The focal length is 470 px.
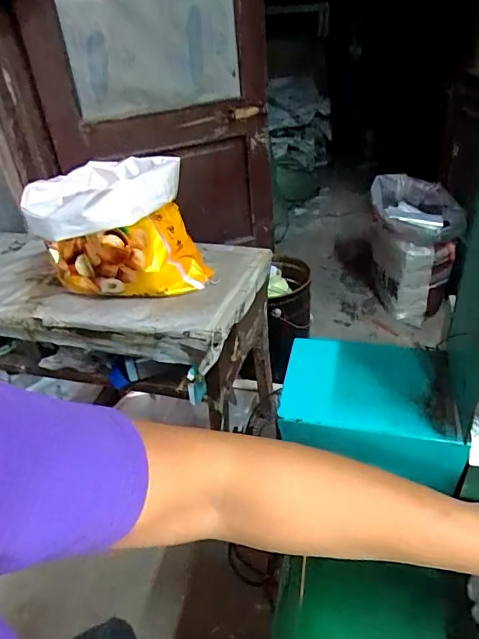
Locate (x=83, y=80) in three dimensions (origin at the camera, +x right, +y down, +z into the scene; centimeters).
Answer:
(-45.1, -69.3, 136.0)

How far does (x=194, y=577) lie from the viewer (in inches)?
40.57

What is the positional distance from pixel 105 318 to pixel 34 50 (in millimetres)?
837

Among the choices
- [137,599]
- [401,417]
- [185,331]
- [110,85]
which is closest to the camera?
[401,417]

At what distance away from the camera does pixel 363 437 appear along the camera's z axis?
0.422 meters

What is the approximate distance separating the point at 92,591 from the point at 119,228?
77.0 cm

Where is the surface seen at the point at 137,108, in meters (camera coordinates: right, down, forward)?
(-0.311, -0.645, 1.435)

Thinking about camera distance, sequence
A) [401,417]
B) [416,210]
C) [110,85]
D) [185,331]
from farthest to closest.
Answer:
1. [416,210]
2. [110,85]
3. [185,331]
4. [401,417]

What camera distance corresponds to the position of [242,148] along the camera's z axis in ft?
5.346

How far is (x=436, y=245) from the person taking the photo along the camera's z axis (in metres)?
1.653

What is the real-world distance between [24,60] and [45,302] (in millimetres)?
721

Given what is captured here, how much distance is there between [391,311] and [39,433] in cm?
167.6

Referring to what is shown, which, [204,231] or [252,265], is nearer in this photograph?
[252,265]

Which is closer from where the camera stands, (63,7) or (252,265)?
(252,265)

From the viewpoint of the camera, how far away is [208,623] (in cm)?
97.3

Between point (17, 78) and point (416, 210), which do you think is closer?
point (17, 78)

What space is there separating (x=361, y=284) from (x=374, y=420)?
150.0 centimetres

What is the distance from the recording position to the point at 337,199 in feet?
8.118

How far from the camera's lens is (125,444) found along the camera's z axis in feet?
0.853

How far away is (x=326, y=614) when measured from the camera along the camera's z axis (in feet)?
1.201

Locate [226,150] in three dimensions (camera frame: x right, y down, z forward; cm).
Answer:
(-4.6, -58.0, 160.9)

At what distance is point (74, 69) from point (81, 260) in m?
0.700

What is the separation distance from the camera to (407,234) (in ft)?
5.637
